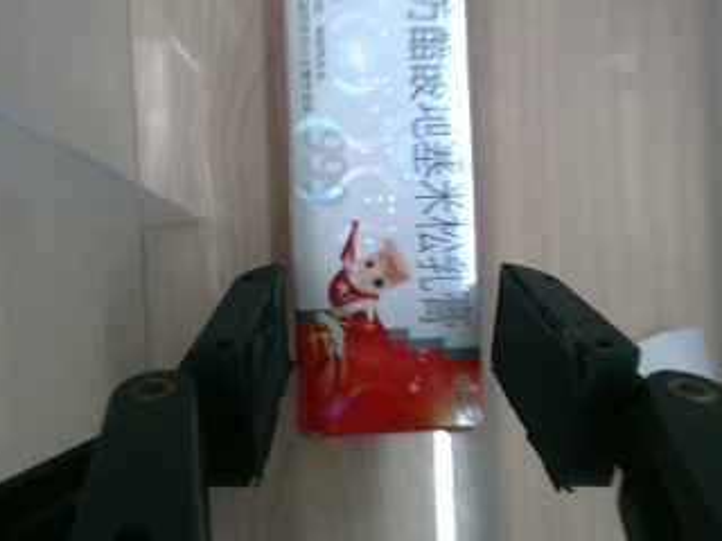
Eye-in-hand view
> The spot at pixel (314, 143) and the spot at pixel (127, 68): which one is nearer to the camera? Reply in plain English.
The spot at pixel (314, 143) sits closer.
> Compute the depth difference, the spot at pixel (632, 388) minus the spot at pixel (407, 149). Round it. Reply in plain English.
Looks like -3 cm.
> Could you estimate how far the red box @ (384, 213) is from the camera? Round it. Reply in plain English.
10 cm from the camera.
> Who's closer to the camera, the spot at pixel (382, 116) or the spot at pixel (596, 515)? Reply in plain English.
The spot at pixel (382, 116) is the nearer one.
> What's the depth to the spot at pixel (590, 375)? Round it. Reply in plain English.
Depth: 7 cm.
